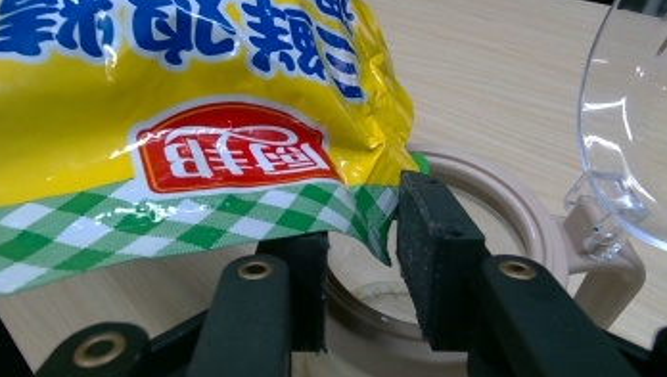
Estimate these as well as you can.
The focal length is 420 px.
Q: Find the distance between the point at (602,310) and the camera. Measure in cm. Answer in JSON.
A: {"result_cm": 12.9}
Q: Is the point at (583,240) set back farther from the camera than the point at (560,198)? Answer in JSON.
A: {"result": false}
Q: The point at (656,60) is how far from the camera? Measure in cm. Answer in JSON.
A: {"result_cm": 11.3}
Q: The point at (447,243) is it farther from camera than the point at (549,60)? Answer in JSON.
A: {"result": false}
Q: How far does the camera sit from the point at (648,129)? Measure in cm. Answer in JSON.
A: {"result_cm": 11.4}
